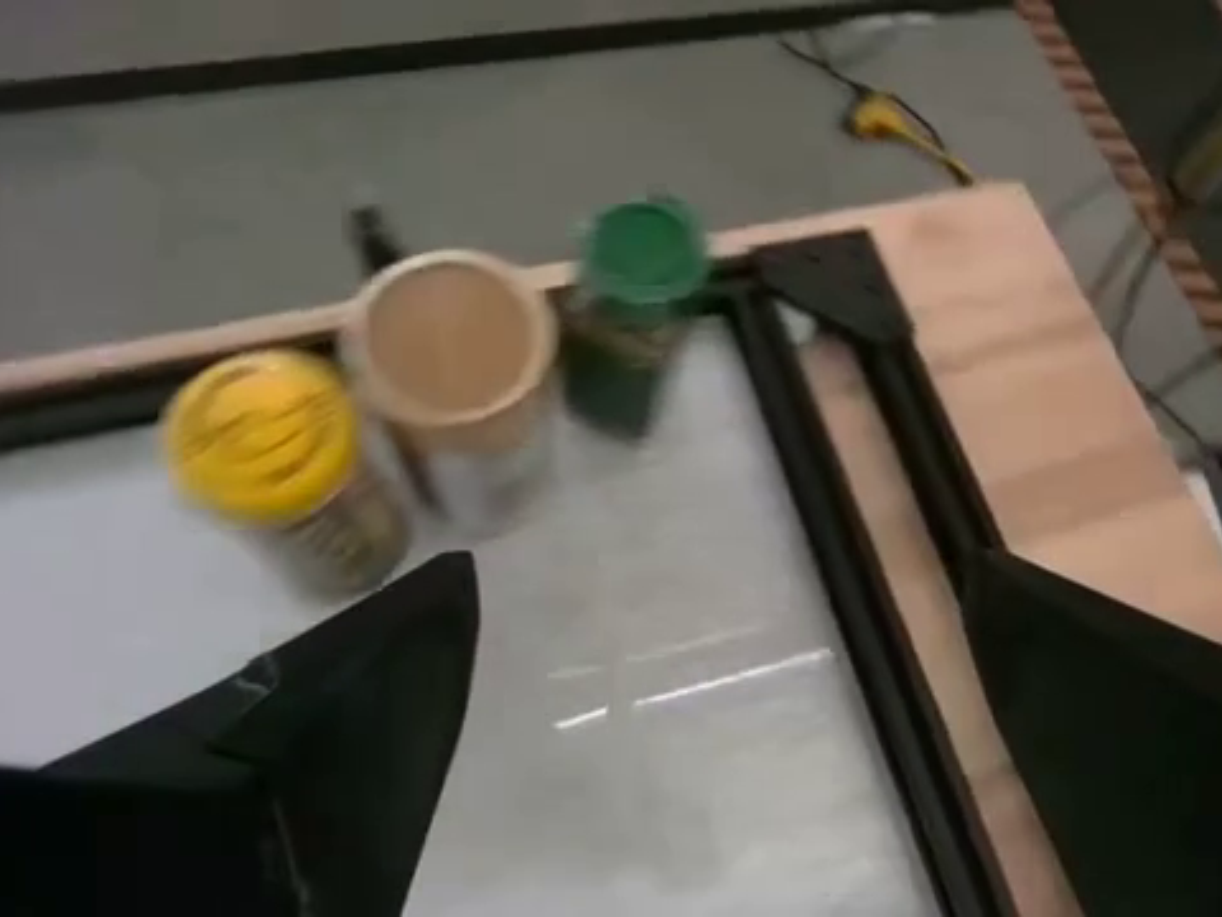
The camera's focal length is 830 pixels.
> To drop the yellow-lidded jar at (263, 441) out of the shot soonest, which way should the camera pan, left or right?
right
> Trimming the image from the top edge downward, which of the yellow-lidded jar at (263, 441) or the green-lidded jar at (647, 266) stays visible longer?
the yellow-lidded jar
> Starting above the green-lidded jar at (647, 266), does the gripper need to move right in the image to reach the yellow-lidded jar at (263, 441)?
no
